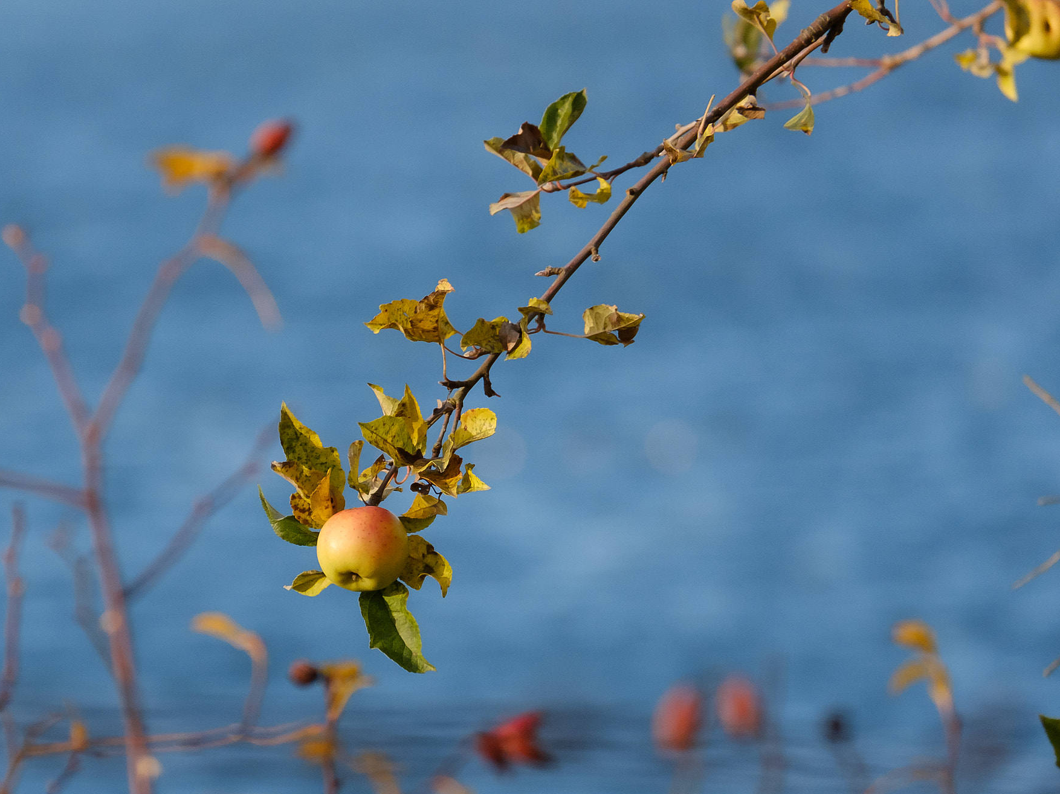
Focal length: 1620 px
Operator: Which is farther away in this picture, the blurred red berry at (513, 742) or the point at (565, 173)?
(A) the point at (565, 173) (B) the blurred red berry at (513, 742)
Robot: (B) the blurred red berry at (513, 742)
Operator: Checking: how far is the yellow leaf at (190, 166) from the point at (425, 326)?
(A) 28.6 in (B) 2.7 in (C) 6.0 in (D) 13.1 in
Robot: (D) 13.1 in
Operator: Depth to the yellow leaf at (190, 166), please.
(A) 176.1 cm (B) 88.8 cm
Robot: (B) 88.8 cm
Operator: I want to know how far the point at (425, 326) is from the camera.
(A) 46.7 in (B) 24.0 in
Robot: (B) 24.0 in
